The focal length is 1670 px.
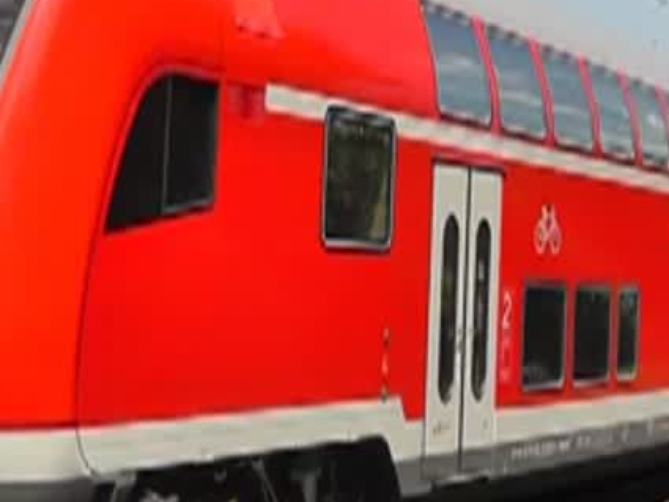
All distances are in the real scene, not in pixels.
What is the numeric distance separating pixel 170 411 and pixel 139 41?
1.88 m

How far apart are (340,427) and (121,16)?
2.97 metres

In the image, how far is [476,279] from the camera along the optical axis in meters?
11.4

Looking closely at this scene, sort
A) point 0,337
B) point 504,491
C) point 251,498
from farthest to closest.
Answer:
point 504,491, point 251,498, point 0,337

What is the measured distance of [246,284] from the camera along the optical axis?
906cm

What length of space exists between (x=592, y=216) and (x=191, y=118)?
17.2 feet

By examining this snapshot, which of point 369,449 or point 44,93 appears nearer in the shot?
point 44,93

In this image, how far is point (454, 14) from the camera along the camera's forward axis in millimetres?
11800

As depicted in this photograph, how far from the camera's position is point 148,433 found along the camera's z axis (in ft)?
27.8

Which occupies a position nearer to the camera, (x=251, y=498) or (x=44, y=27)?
(x=44, y=27)

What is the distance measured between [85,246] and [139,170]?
0.55 meters

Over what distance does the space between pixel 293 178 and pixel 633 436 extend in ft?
18.9

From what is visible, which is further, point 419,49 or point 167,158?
point 419,49

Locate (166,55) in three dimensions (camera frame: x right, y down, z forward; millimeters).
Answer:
(-859, -996, 8511)

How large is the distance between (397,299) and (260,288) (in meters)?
1.56

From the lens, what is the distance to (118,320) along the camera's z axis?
824cm

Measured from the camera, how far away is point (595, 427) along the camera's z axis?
524 inches

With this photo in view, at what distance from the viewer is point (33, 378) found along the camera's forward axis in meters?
7.89

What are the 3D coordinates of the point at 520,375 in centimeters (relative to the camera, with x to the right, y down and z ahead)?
(134, 89, 1206)

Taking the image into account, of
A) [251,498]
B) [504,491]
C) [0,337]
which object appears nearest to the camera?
[0,337]

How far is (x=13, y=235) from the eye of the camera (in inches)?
310

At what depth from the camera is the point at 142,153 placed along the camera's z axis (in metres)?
8.41

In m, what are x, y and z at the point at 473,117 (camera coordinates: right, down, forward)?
(0.95, -0.92, 11.44)
